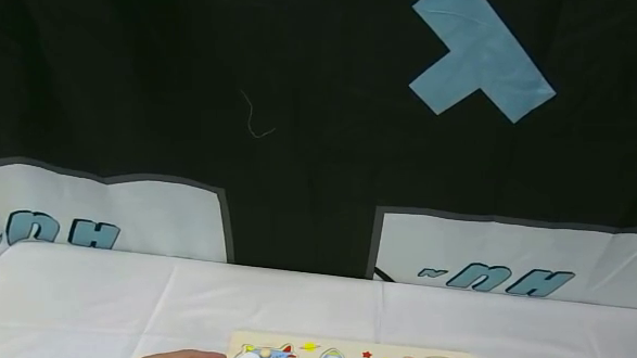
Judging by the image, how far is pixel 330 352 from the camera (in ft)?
1.96

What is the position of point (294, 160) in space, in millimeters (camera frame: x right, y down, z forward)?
(-26, -21, 611)

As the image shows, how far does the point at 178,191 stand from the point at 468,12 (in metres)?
0.40

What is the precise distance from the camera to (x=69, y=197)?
70.2 centimetres

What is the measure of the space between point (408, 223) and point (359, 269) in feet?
0.35

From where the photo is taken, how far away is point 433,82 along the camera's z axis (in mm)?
545

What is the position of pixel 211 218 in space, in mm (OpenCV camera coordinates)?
(-137, 60, 697)

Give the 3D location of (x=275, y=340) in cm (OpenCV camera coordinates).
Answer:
(-5.1, 21.5, 61.0)

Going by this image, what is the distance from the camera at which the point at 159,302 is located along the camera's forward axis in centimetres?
66.2

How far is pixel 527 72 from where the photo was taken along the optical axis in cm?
52.9

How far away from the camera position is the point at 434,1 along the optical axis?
0.51 meters

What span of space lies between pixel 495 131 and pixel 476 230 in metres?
0.16

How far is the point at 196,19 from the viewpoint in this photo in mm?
517

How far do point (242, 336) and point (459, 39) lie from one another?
42.9 centimetres

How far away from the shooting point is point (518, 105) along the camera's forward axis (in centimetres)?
55.0

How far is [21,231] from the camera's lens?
747mm
